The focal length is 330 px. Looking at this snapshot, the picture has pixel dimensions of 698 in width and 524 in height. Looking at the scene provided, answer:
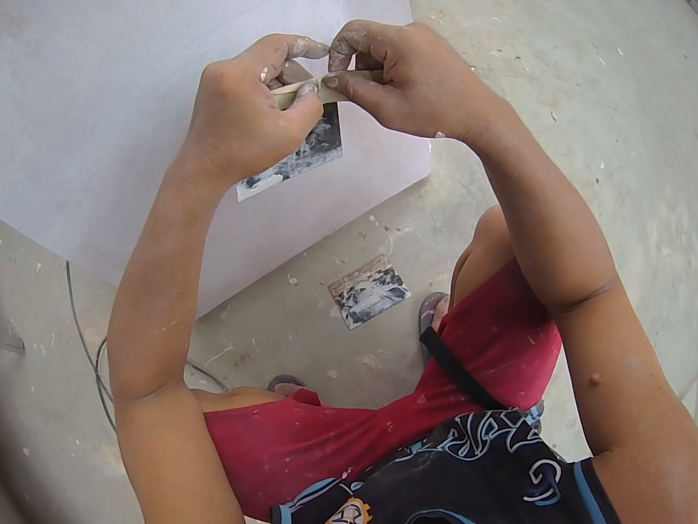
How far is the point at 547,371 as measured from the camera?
0.351 meters

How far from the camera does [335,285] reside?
0.635 m

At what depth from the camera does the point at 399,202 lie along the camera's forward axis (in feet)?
2.116

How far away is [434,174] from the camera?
0.654 meters

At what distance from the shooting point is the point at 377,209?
644 mm

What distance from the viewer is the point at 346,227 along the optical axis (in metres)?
0.642

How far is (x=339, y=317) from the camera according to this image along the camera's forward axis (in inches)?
24.83

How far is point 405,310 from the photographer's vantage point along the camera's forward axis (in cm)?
63.4
